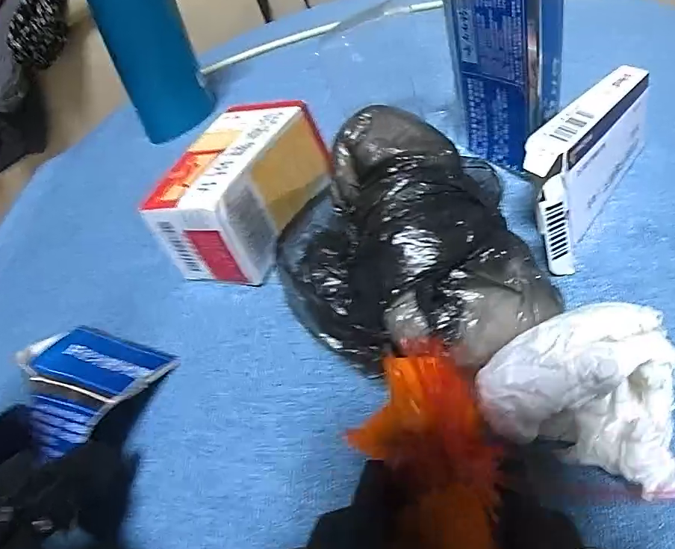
The white-and-blue box at pixel (x=595, y=154) is how far from the red-and-white medicine box at pixel (x=237, y=192)? Answer: Straight line: 14 cm.
How much farther from the camera is the upright blue carton at pixel (x=502, y=64) than the white crumpled tissue at pixel (x=589, y=400)? Answer: Something like 9 cm.
Estimate the camera's range to pixel (x=661, y=346). Answer: Approximately 8 cm.
Depth check: which is nearer the camera, pixel (x=386, y=255) or the red-and-white medicine box at pixel (x=237, y=192)? Answer: I'd say pixel (x=386, y=255).
How big is the depth gap between pixel (x=279, y=320) and the crumpled orange wrapper at pixel (x=431, y=414)? Answer: Pixel (x=279, y=320) sits 8 cm further back.
Which is farther from the spot the photo was taken from, the teal flask at pixel (x=132, y=12) or the black plastic bag at pixel (x=423, y=243)? Answer: The teal flask, by depth.
Quick one: depth of the white-and-blue box at pixel (x=595, y=154)? Answer: That's 15 cm.
For this image, is the camera closer to pixel (x=489, y=1) or not, when compared with pixel (x=158, y=18)? True or false? Answer: true
